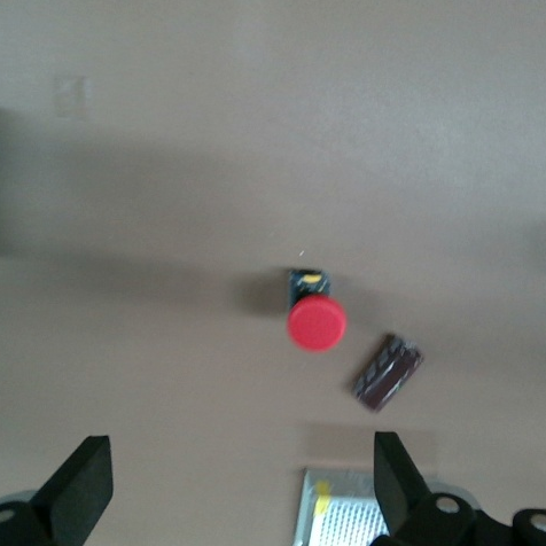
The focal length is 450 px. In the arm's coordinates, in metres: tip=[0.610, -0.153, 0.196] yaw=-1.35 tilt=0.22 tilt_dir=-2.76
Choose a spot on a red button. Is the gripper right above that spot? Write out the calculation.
Red button: at (317, 319)
Going straight down, the gripper lands at: (250, 277)
Error right in the picture ≈ 0.043 m
Error up in the picture ≈ -0.006 m
Picture right, in the arm's axes = (cos(yaw), sin(yaw)) = (cos(-1.35), sin(-1.35)) = (0.219, -0.976)
Picture up, in the arm's axes = (-sin(yaw), cos(yaw)) = (0.976, 0.219)
Move = error right × picture right + error up × picture up = 0.043 × (0.219, -0.976) + (-0.006) × (0.976, 0.219) = (0.004, -0.043) m
Goal = tip + move = (0.610, -0.153) + (0.004, -0.043) = (0.614, -0.196) m
Distance to move = √(0.004² + (-0.043)²) = 0.043 m
Lined up (within 0.02 m)? 0.043 ≥ 0.02, so no
